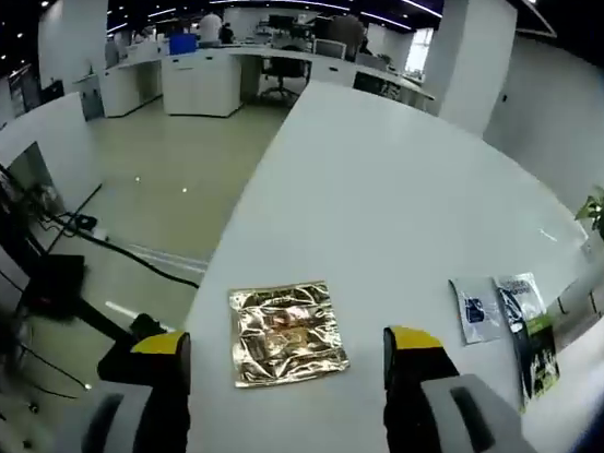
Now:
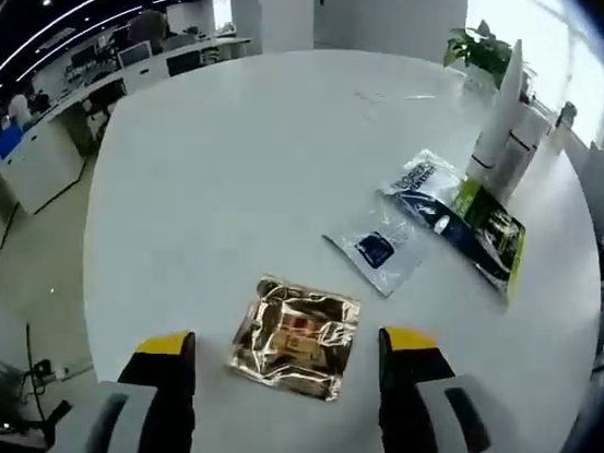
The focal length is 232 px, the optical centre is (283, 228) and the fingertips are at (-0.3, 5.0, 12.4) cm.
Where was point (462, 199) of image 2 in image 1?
[535, 322]
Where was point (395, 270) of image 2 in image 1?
[479, 333]
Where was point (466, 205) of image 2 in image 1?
[535, 329]
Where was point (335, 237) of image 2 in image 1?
[457, 286]
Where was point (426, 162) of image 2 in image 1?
[527, 282]
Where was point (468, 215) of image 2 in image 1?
[532, 335]
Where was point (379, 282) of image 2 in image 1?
[468, 333]
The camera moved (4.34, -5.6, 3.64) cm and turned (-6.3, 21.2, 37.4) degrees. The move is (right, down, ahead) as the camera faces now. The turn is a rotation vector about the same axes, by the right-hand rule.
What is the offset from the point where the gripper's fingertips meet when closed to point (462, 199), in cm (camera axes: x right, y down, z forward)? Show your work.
In image 1: (535, 322)
Lens distortion: too large to triangulate
Depth ≈ 17.3 cm
Right of the camera ≈ 17.3 cm
Down from the camera ≈ -2.9 cm
From the fingertips = (right, down, depth) − fingertips = (17.3, -2.9, 17.3) − (-0.3, 5.0, 12.4) = (17.6, -7.9, 4.9) cm
Between the fingers? no
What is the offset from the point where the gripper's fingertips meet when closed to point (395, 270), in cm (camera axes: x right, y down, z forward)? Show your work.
In image 1: (479, 333)
Lens distortion: too large to triangulate
Depth ≈ 14.2 cm
Right of the camera ≈ 7.6 cm
Down from the camera ≈ 2.8 cm
From the fingertips = (right, down, depth) − fingertips = (7.6, 2.8, 14.2) − (-0.3, 5.0, 12.4) = (7.9, -2.2, 1.8) cm
Between the fingers? no
